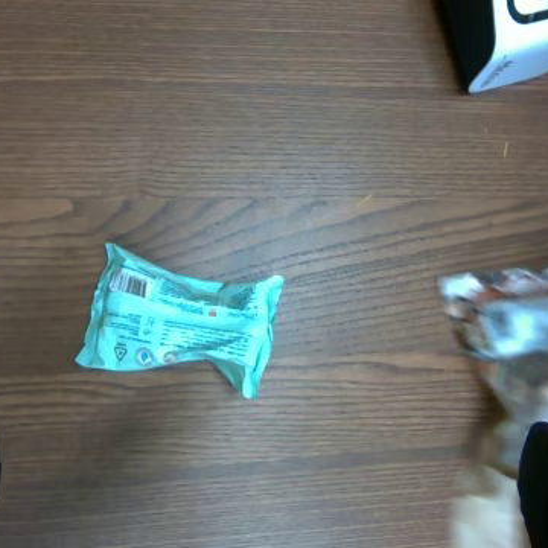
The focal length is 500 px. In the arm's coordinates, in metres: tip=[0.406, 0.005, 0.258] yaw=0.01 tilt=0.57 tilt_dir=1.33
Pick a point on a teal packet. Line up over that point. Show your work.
Teal packet: pixel (169, 318)
Where the gripper would land: (192, 360)
Offset right in the image ~ -0.016 m
Offset up in the image ~ 0.027 m
Image right, in the arm's axes = (cos(yaw), sin(yaw)) = (cos(0.01), sin(0.01)) = (1.000, 0.010)
Image up, in the arm's axes = (-sin(yaw), cos(yaw)) = (-0.010, 1.000)
Move = offset right * image right + offset up * image up = -0.016 * (1.000, 0.010) + 0.027 * (-0.010, 1.000) = (-0.016, 0.027) m
New position = tip + move = (0.406, 0.005) + (-0.016, 0.027) = (0.390, 0.032) m
Length of the move = sqrt((-0.016)**2 + 0.027**2) = 0.031 m
Lined up before moving (within 0.02 m)? 0.031 >= 0.02, so no
